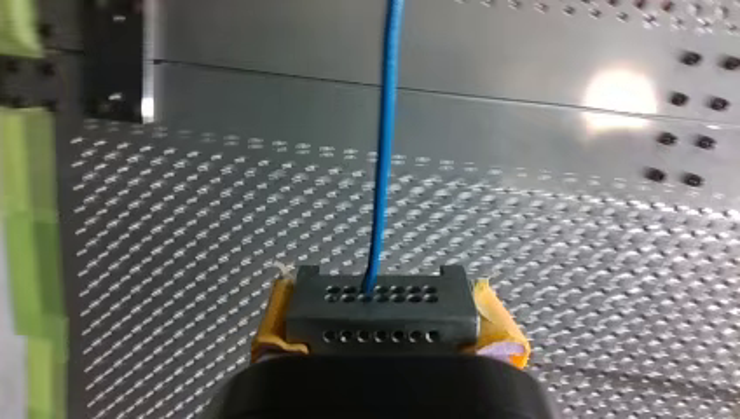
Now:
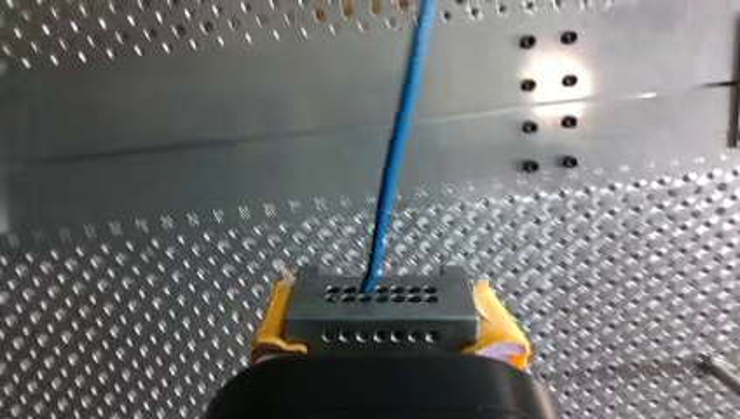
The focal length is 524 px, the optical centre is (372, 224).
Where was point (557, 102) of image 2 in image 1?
[699, 119]
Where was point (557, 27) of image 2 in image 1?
[720, 47]
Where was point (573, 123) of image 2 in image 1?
[710, 144]
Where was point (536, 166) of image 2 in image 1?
[661, 176]
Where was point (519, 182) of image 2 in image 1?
[639, 187]
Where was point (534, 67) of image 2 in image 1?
[687, 81]
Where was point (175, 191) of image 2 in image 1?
[316, 122]
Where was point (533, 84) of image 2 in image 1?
[683, 99]
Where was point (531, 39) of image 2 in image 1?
[696, 56]
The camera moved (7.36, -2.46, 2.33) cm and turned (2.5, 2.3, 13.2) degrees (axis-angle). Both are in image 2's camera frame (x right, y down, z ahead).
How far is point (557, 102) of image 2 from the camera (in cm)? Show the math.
Match in image 1: (699, 119)
Lens distortion: small
Corrected for the turn = (699, 119) rotated by (-2.5, -2.3, -13.2) degrees = (639, 78)
Disparity in x = 639 - 557 = 82 px
Pixels from centre = 639 - 372 = 267 px
Depth = (focal length * move right - pixels from centre * move ahead) / disparity = (524 * 7.36 - 267 * 2.33) / 82 = (3856.64 - 622.11) / 82 = 3234.53 / 82 = 39.4 cm
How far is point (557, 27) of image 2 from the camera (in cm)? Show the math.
Match in image 1: (720, 47)
Lens distortion: small
Corrected for the turn = (720, 47) rotated by (-2.5, -2.3, -13.2) degrees = (641, 7)
Disparity in x = 641 - 557 = 84 px
Pixels from centre = 641 - 372 = 269 px
Depth = (focal length * move right - pixels from centre * move ahead) / disparity = (524 * 7.36 - 269 * 2.33) / 84 = (3856.64 - 626.77) / 84 = 3229.87 / 84 = 38.5 cm
